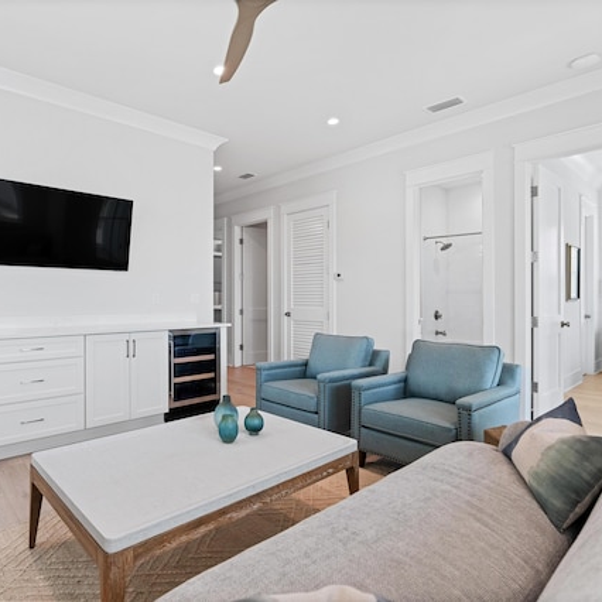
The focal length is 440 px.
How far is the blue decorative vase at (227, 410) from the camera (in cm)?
214.1
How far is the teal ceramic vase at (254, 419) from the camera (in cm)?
216.0
